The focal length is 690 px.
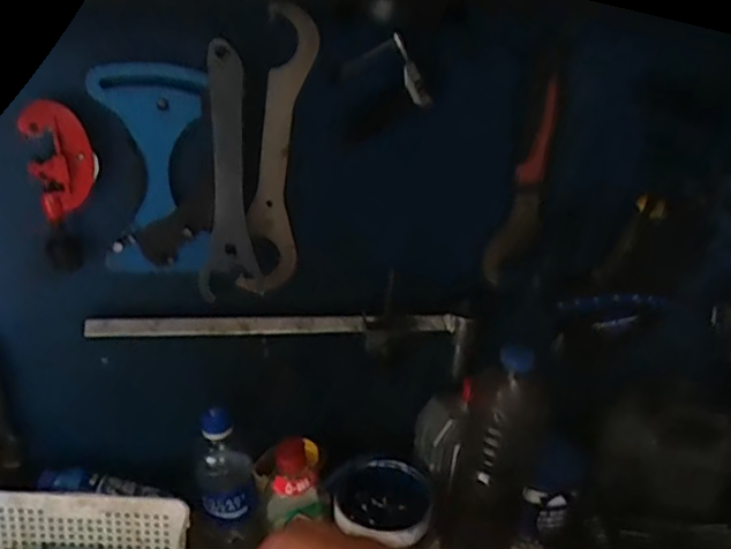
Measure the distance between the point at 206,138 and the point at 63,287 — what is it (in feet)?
0.676

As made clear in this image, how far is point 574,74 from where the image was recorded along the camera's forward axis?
47.7 cm

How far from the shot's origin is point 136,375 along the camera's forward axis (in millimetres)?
716

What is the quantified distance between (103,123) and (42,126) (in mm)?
49

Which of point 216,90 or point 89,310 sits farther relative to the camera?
point 89,310

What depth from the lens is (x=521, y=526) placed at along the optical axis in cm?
74.3

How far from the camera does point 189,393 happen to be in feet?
2.396

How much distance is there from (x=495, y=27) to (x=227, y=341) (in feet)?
1.342

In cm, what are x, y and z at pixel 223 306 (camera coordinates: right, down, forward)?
(-14.5, 3.2, 69.8)

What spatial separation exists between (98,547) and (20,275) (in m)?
0.291

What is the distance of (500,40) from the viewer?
1.546 feet

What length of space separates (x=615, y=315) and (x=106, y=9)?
0.567m

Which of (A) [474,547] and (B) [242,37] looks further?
(A) [474,547]

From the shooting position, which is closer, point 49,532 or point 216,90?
point 216,90

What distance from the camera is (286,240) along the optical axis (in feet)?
2.225

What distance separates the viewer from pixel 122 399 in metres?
0.729

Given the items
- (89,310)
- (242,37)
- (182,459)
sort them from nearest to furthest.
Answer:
(242,37) → (89,310) → (182,459)

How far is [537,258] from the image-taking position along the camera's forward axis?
2.385 ft

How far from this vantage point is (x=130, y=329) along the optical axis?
26.14 inches

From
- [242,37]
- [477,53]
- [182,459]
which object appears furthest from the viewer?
[182,459]

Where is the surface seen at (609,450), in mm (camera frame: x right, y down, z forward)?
(257, 186, 726)

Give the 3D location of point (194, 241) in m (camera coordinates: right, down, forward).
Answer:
(-0.161, -0.031, 0.646)

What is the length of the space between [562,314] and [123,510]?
19.63 inches
